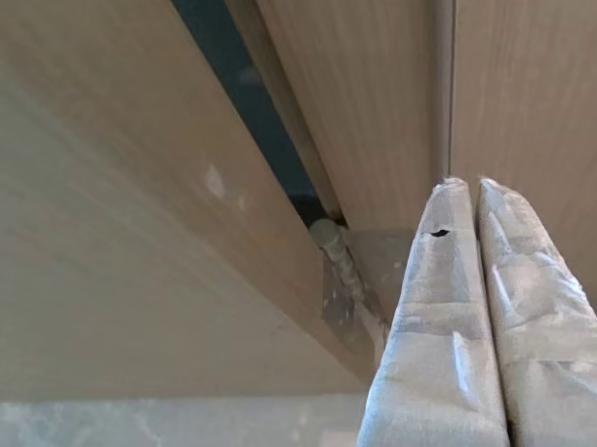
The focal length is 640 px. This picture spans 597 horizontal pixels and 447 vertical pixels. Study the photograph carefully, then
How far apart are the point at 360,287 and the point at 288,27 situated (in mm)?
276

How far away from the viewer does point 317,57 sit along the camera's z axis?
23.1cm

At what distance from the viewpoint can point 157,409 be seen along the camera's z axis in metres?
0.732

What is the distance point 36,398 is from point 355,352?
1.356 feet

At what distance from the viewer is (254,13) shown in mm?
213

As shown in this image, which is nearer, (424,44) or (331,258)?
(424,44)

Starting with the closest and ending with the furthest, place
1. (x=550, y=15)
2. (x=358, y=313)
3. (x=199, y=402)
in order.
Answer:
(x=550, y=15) < (x=358, y=313) < (x=199, y=402)

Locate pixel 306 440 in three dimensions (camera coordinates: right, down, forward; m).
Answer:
(0.011, 0.232, 0.685)

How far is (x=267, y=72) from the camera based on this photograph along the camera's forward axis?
24.1cm

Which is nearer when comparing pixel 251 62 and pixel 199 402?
pixel 251 62

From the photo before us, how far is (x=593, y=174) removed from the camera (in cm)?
27.7

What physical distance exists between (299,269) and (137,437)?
1.568ft

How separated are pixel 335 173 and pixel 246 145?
0.078 meters

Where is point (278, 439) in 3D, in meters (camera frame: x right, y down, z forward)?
(-0.019, 0.231, 0.691)

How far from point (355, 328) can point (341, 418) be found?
0.244m

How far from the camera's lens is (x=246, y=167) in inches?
10.07

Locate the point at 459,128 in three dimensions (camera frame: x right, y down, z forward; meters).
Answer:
(0.064, -0.038, 0.246)

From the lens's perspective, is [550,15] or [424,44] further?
[424,44]

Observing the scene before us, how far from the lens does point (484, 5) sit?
0.180 metres

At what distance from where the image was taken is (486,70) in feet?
0.687

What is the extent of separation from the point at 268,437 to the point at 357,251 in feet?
1.155

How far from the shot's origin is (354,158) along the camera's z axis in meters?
0.306

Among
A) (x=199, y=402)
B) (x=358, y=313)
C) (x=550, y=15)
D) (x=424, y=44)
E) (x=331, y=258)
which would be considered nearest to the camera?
(x=550, y=15)
